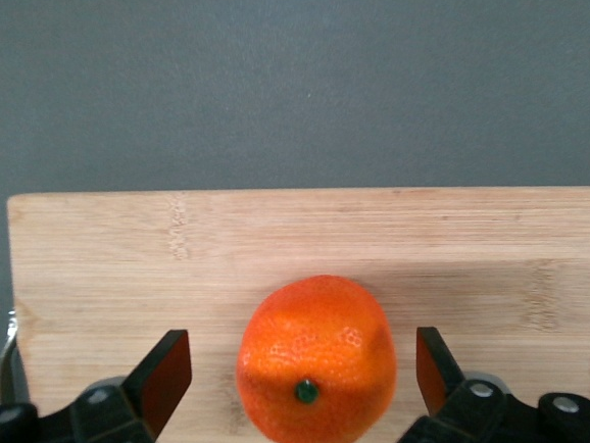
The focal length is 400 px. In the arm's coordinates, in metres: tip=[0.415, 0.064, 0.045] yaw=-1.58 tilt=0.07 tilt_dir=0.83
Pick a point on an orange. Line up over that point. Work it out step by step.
Orange: at (316, 359)
Spot straight below the gripper: (304, 354)
Error right in the picture: about 0.007 m
Error up in the picture: about 0.006 m
Picture right, in the arm's axes = (cos(yaw), sin(yaw)) = (cos(-1.58), sin(-1.58)) = (-0.009, -1.000)
Picture up, in the arm's axes = (-sin(yaw), cos(yaw)) = (1.000, -0.009)
Move = error right * picture right + error up * picture up = 0.007 * (-0.009, -1.000) + 0.006 * (1.000, -0.009) = (0.006, -0.007) m
New position = tip + move = (0.415, 0.064) + (0.006, -0.007) = (0.421, 0.057) m
Distance to move = sqrt(0.006^2 + (-0.007)^2) = 0.009 m
Lined up already (within 0.02 m)? 0.009 < 0.02, so yes
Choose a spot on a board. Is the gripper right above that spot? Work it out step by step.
Board: at (408, 242)
Spot straight below the gripper: (304, 354)
Error right in the picture: about 0.049 m
Error up in the picture: about 0.041 m
Picture right, in the arm's axes = (cos(yaw), sin(yaw)) = (cos(-1.58), sin(-1.58)) = (-0.009, -1.000)
Picture up, in the arm's axes = (-sin(yaw), cos(yaw)) = (1.000, -0.009)
Move = error right * picture right + error up * picture up = 0.049 * (-0.009, -1.000) + 0.041 * (1.000, -0.009) = (0.041, -0.049) m
New position = tip + move = (0.415, 0.064) + (0.041, -0.049) = (0.456, 0.015) m
Distance to move = sqrt(0.041^2 + (-0.049)^2) = 0.064 m
Lined up (within 0.02 m)? 0.064 >= 0.02, so no
